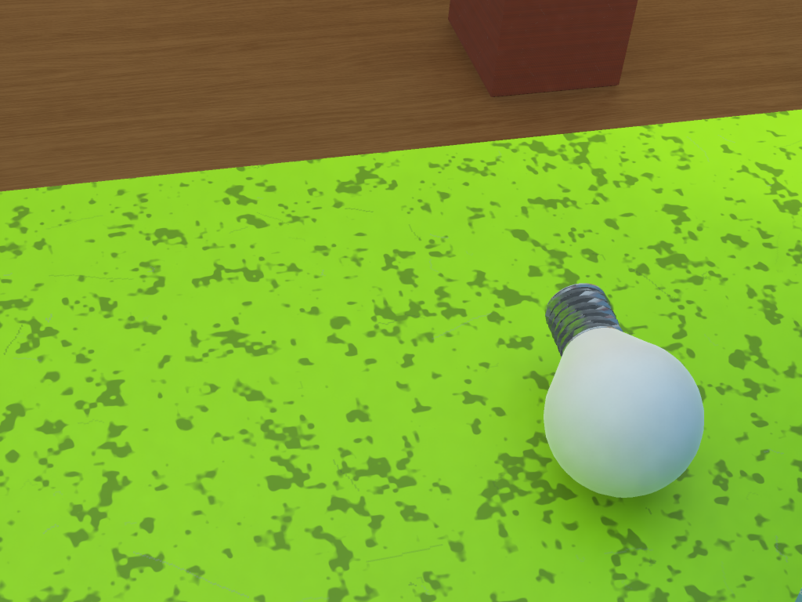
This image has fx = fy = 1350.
| closest to lens, point 583,339 or point 109,112 | point 583,339 |
| the bulb at pixel 616,401 depth (from camera) (cm) | 46.0 |
| estimated 3D distance, point 284,565 to the bulb at pixel 616,401 (cm) | 12.7 |
| point 337,21 camera distance (cm) | 229.3 |
